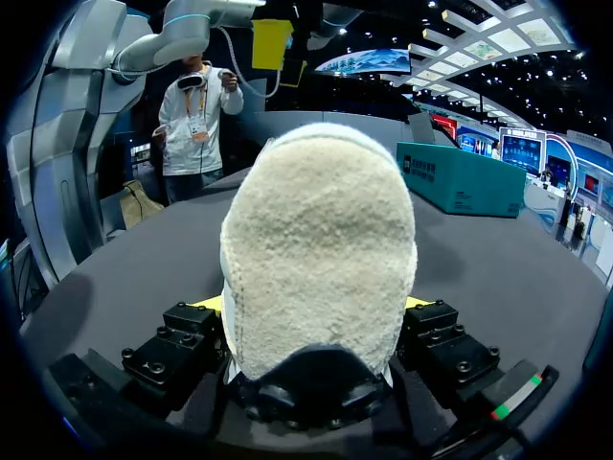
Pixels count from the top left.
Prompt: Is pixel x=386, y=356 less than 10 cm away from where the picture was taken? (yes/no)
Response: yes

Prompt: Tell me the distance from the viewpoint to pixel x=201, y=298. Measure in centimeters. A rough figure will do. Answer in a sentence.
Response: Pixel x=201, y=298 sits about 15 cm away.

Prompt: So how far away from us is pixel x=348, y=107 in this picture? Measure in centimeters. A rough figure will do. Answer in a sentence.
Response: It's about 229 cm away.

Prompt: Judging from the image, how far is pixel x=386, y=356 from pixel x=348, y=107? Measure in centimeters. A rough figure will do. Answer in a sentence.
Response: It's about 273 cm.

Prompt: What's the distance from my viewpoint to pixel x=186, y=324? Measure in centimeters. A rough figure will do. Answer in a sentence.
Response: The camera is 6 cm from pixel x=186, y=324.

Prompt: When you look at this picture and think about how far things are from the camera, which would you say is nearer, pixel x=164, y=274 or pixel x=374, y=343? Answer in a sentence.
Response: Pixel x=374, y=343 is closest.

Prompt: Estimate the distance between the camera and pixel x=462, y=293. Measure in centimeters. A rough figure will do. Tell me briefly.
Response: Approximately 15 cm.

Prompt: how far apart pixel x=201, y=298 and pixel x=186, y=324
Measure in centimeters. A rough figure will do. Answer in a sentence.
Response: The distance is about 10 cm.

